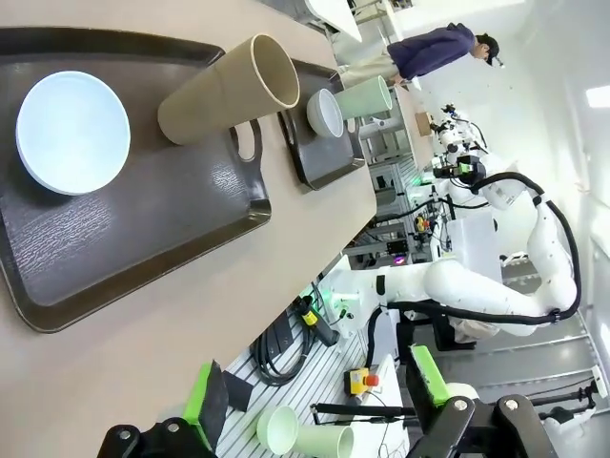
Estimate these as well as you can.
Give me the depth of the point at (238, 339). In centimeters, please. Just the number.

46.1

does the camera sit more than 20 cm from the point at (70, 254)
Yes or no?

yes

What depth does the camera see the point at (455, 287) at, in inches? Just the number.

32.3

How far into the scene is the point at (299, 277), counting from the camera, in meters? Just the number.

0.628

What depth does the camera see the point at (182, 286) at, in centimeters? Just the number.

39.4

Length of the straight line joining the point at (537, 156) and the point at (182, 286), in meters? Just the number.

4.801

